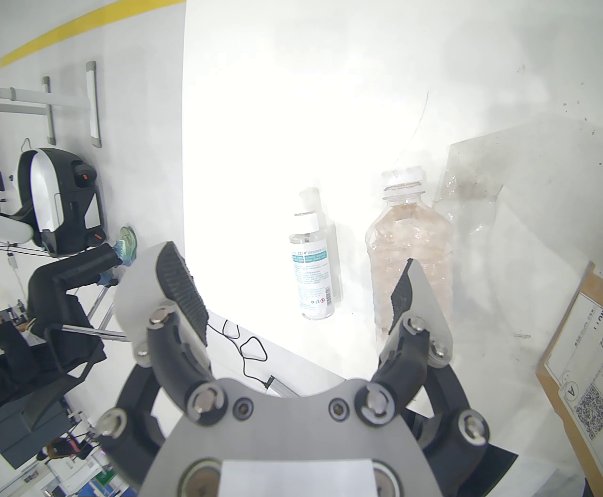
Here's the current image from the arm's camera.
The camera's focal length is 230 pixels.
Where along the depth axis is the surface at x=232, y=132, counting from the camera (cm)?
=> Approximately 26.2 centimeters
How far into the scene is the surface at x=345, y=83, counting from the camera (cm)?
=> Approximately 20.0 centimeters
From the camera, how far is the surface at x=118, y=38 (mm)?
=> Approximately 1053 millimeters
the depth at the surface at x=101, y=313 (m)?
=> Approximately 1.983 meters
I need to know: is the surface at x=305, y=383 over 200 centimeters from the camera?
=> No
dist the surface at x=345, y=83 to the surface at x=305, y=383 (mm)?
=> Approximately 1314 millimeters
